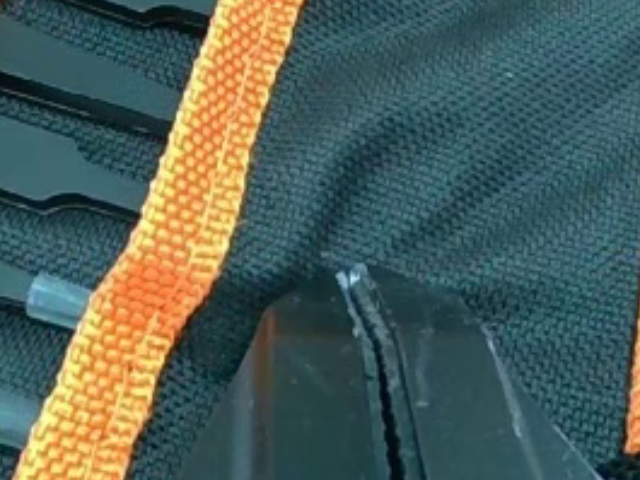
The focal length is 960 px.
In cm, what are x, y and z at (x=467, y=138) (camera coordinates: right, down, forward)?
(1.6, -1.1, 10.7)

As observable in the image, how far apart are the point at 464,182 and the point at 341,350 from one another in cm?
3.5

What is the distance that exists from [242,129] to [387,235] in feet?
0.06

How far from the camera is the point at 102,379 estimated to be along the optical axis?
0.294 ft

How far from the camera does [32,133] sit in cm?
10.6

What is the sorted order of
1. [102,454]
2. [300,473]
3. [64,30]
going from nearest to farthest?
1. [300,473]
2. [102,454]
3. [64,30]

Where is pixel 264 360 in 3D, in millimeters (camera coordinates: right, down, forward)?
(-5, 9, 75)

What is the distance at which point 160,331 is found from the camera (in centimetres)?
9.3

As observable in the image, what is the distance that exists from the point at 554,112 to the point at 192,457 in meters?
0.06

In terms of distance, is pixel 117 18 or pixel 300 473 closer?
pixel 300 473

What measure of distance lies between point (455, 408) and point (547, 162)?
1.79 inches

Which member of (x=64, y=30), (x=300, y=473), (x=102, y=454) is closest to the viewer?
(x=300, y=473)

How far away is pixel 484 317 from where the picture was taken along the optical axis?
0.10 metres

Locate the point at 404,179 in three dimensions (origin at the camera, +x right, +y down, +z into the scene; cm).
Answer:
(0.9, -0.7, 10.3)

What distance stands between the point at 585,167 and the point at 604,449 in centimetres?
3.1

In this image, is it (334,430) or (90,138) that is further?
(90,138)

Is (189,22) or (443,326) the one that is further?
(189,22)

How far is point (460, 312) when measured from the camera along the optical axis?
0.08 meters

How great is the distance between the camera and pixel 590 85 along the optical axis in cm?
11.2

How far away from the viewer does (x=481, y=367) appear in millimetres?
76

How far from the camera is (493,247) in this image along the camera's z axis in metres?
0.10

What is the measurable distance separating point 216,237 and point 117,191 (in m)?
0.01

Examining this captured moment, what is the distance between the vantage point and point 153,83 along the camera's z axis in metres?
0.11
